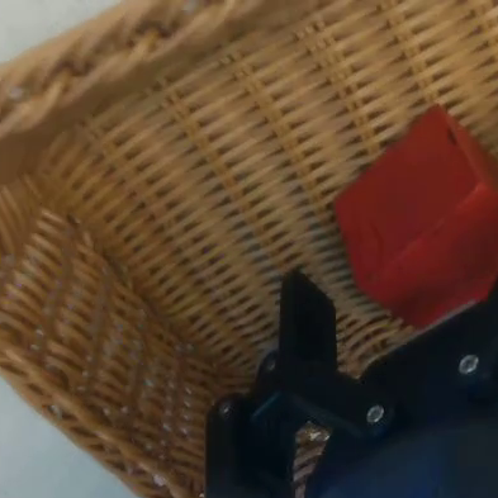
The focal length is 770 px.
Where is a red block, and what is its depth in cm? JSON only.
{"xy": [426, 223], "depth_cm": 23.7}
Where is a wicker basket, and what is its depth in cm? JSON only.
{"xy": [99, 292], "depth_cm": 27.8}
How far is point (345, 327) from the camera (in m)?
0.317
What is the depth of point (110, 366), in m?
0.277
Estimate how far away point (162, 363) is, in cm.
30.2
